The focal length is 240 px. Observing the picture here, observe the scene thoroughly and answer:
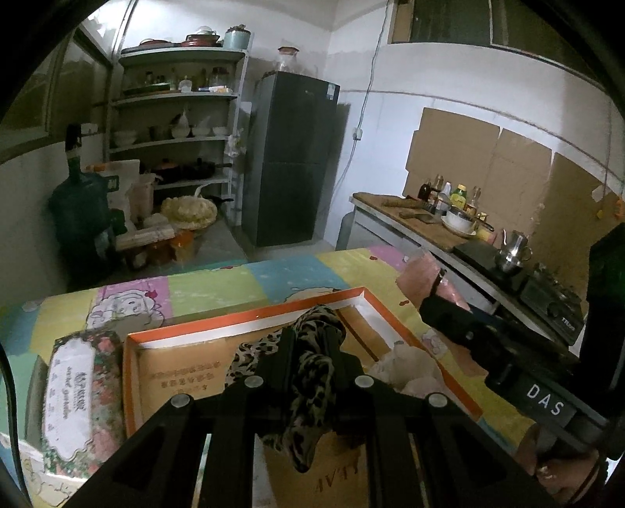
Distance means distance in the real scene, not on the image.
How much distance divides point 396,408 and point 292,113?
1.85m

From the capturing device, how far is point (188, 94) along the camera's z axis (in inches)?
45.82

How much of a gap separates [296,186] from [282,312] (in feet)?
5.86

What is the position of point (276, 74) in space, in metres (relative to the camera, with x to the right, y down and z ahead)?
(-0.232, -1.362, 1.209)

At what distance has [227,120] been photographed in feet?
5.14

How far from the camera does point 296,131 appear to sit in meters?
1.57

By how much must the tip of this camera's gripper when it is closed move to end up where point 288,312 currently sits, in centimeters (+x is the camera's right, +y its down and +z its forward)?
(-2.5, 1.0, 14.1)

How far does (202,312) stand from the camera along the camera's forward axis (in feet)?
0.91

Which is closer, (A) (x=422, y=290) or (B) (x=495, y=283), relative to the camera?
(A) (x=422, y=290)

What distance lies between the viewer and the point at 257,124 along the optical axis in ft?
5.21

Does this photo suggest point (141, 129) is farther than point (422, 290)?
Yes

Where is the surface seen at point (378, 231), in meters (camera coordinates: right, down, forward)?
(0.320, -0.193, 1.093)

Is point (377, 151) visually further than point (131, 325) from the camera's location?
Yes

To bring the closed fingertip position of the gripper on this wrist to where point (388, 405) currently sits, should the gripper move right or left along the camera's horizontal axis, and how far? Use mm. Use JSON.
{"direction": "right", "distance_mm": 24}

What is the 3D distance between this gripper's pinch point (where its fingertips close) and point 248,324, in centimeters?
14.0

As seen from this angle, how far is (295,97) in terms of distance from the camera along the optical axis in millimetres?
1380

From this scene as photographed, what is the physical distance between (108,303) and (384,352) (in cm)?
37.6

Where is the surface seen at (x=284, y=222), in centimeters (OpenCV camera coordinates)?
(-22.8, -43.1, 203.4)

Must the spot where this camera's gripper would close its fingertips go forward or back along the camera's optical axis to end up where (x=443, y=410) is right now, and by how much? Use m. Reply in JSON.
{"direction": "back", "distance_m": 0.073}

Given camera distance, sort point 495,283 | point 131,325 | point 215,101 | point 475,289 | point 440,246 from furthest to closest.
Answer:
point 215,101 > point 440,246 > point 475,289 > point 495,283 > point 131,325

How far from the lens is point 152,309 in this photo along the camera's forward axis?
258 millimetres

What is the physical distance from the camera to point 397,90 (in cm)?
126.8

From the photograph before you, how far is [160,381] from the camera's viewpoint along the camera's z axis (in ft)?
0.59

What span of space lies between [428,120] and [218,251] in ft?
4.74

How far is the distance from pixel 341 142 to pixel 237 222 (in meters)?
1.21

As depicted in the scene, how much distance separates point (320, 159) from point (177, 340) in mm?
1934

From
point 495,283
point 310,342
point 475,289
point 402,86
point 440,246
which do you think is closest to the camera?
point 310,342
